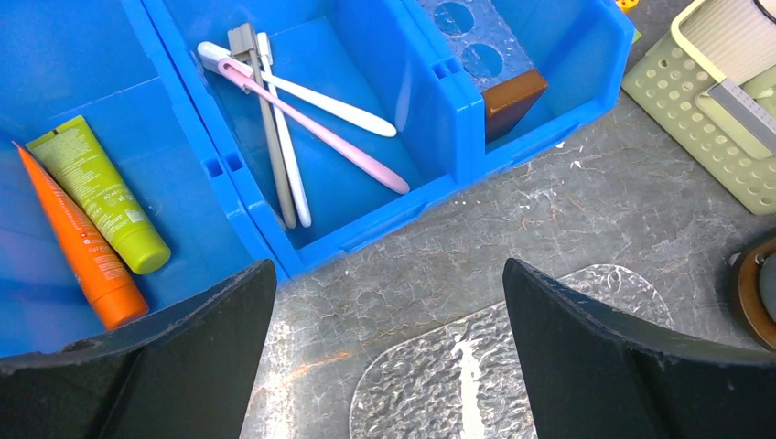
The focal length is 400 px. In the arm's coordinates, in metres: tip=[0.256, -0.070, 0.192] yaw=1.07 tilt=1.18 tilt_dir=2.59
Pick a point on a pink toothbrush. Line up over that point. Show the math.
Pink toothbrush: at (230, 66)
Spot straight below the gripper: (364, 308)
Offset right in the image ≈ -0.116 m
Offset up in the image ≈ 0.194 m
Image right, in the arm's axes = (cos(yaw), sin(yaw)) = (cos(1.07), sin(1.07)) = (0.480, 0.877)
Image up, in the arm's axes = (-sin(yaw), cos(yaw)) = (-0.877, 0.480)
Move = offset right · image right + offset up · image up = -0.116 · (0.480, 0.877) + 0.194 · (-0.877, 0.480) = (-0.226, -0.009) m
Goal = tip + move = (0.256, -0.070) + (-0.226, -0.009) = (0.030, -0.079) m
Distance to move = √((-0.226)² + (-0.009)²) = 0.226 m
Lined up to begin with (within 0.02 m)? 0.226 ≥ 0.02, so no
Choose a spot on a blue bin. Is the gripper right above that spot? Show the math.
Blue bin: at (84, 59)
Spot straight below the gripper: (364, 308)
Offset right in the image ≈ -0.219 m
Offset up in the image ≈ 0.182 m
Image right, in the arm's axes = (cos(yaw), sin(yaw)) = (cos(1.07), sin(1.07)) = (0.480, 0.877)
Image up, in the arm's axes = (-sin(yaw), cos(yaw)) = (-0.877, 0.480)
Move = offset right · image right + offset up · image up = -0.219 · (0.480, 0.877) + 0.182 · (-0.877, 0.480) = (-0.265, -0.105) m
Goal = tip + move = (0.256, -0.070) + (-0.265, -0.105) = (-0.009, -0.175) m
Distance to move = √((-0.265)² + (-0.105)²) = 0.285 m
Lined up (within 0.02 m)? 0.285 ≥ 0.02, so no
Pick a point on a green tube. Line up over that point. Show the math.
Green tube: at (69, 151)
Spot straight below the gripper: (364, 308)
Offset right in the image ≈ -0.235 m
Offset up in the image ≈ 0.119 m
Image right, in the arm's axes = (cos(yaw), sin(yaw)) = (cos(1.07), sin(1.07)) = (0.480, 0.877)
Image up, in the arm's axes = (-sin(yaw), cos(yaw)) = (-0.877, 0.480)
Move = offset right · image right + offset up · image up = -0.235 · (0.480, 0.877) + 0.119 · (-0.877, 0.480) = (-0.217, -0.149) m
Goal = tip + move = (0.256, -0.070) + (-0.217, -0.149) = (0.039, -0.219) m
Distance to move = √((-0.217)² + (-0.149)²) = 0.263 m
Lined up to begin with (within 0.02 m)? 0.263 ≥ 0.02, so no
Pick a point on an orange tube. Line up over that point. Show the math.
Orange tube: at (106, 283)
Spot straight below the gripper: (364, 308)
Offset right in the image ≈ -0.181 m
Offset up in the image ≈ 0.015 m
Image right, in the arm's axes = (cos(yaw), sin(yaw)) = (cos(1.07), sin(1.07)) = (0.480, 0.877)
Image up, in the arm's axes = (-sin(yaw), cos(yaw)) = (-0.877, 0.480)
Move = offset right · image right + offset up · image up = -0.181 · (0.480, 0.877) + 0.015 · (-0.877, 0.480) = (-0.100, -0.152) m
Goal = tip + move = (0.256, -0.070) + (-0.100, -0.152) = (0.156, -0.222) m
Distance to move = √((-0.100)² + (-0.152)²) = 0.182 m
Lined up to begin with (within 0.02 m)? 0.182 ≥ 0.02, so no
